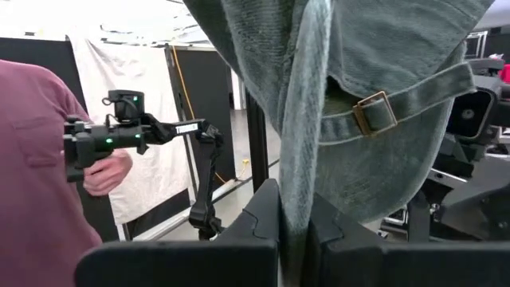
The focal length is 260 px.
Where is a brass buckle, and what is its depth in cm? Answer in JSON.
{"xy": [367, 131], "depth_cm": 14.9}
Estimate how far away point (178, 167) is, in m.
2.802
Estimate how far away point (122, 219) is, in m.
2.266
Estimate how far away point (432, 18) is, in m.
0.151
